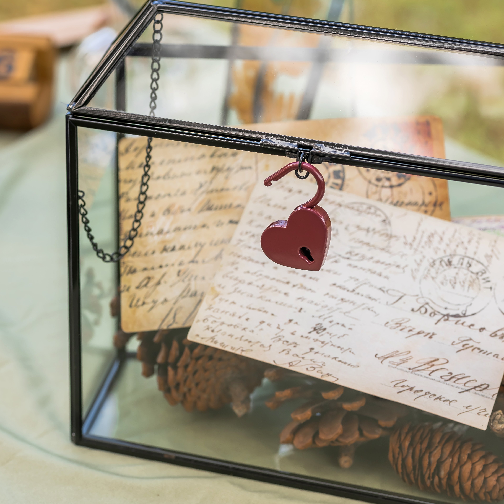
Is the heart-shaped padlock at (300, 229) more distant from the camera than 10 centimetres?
yes
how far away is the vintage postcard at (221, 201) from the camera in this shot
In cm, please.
37 centimetres
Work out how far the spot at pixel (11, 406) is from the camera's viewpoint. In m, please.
0.42 metres
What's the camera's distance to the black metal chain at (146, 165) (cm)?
37 centimetres
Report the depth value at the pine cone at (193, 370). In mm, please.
383 millimetres
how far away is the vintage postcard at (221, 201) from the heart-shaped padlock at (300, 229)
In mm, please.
57 millimetres
